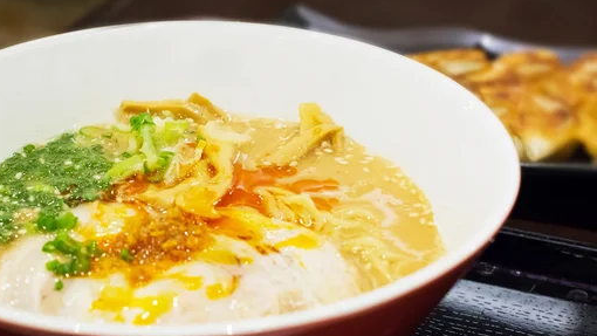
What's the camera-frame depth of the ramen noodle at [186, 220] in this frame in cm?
36.0

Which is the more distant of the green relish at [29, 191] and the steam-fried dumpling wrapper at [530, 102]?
steam-fried dumpling wrapper

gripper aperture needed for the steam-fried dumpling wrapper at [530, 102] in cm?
3.9

